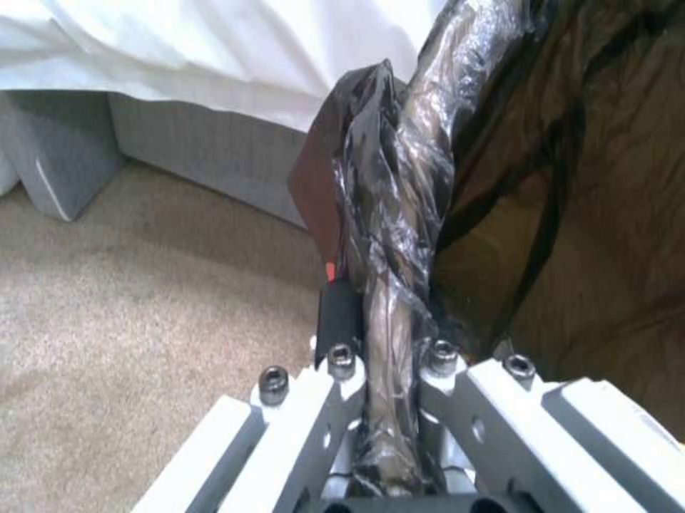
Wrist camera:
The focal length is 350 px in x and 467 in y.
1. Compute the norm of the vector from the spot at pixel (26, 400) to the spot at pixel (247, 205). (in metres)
Around 0.379 m, point to point.
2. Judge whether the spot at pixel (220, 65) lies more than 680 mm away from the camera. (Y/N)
N
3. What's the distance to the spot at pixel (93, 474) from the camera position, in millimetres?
Estimated at 414 mm.
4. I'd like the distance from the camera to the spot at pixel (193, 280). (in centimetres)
Roughly 56.3 cm.
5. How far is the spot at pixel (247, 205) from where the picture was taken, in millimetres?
The camera is 658 mm from the spot at pixel (247, 205).
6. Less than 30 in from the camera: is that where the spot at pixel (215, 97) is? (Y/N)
Y
